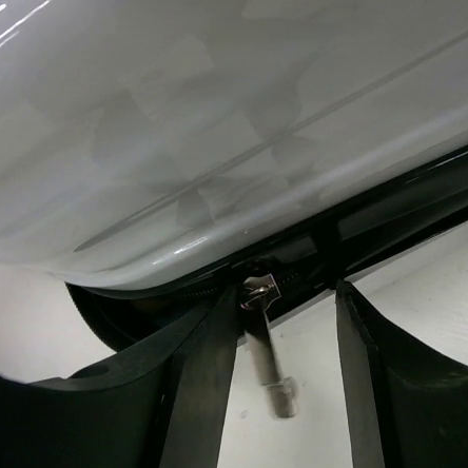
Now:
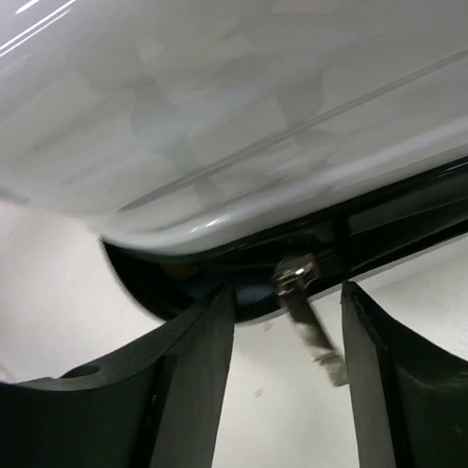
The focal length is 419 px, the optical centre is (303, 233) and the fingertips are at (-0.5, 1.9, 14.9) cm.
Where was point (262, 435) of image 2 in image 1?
[251, 456]
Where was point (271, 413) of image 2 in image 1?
[257, 433]
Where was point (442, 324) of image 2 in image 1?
[418, 328]
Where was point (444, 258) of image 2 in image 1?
[415, 263]
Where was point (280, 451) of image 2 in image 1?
out of view
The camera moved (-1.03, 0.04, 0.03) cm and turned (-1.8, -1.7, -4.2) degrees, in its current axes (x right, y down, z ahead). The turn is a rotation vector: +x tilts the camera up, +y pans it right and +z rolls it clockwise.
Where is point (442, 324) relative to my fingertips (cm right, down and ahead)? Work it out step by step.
Match in image 1: (418, 328)
Lens distortion: small
With the camera's turn undone = (418, 328) rotated by (1.8, 1.7, 4.2) degrees = (424, 324)
Parallax in x = 424 - 442 = -18 px
Pixels from centre = 424 - 303 = 121 px
Depth = (focal length * move right - pixels from centre * move ahead) / parallax = (419 * (-1.03) - 121 * 0.03) / (-18) = (-431.57 - 3.63) / (-18) = -435.2 / (-18) = 24.2 cm
Right of the camera = (x - centre x) * depth / focal length = (442 - 303) * 24.2 / 419 = 8.0 cm
Down from the camera = (y - centre y) * depth / focal length = (324 - 233) * 24.2 / 419 = 5.3 cm
Offset = (right, down, depth) - fingertips = (8.0, 5.3, 24.2) - (-0.5, 1.9, 14.9) = (8.5, 3.4, 9.3) cm
Between the fingers? no
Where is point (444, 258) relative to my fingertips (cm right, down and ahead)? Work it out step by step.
Match in image 1: (415, 263)
Lens distortion: small
With the camera's turn undone = (415, 263) rotated by (1.8, 1.7, 4.2) degrees = (426, 259)
Parallax in x = 426 - 444 = -18 px
Pixels from centre = 426 - 303 = 123 px
Depth = (focal length * move right - pixels from centre * move ahead) / parallax = (419 * (-1.03) - 123 * 0.03) / (-18) = (-431.57 - 3.69) / (-18) = -435.26 / (-18) = 24.2 cm
Right of the camera = (x - centre x) * depth / focal length = (444 - 303) * 24.2 / 419 = 8.1 cm
Down from the camera = (y - centre y) * depth / focal length = (258 - 233) * 24.2 / 419 = 1.4 cm
Offset = (right, down, depth) - fingertips = (8.1, 1.4, 24.2) - (-0.5, 1.9, 14.9) = (8.6, -0.5, 9.3) cm
Between the fingers? no
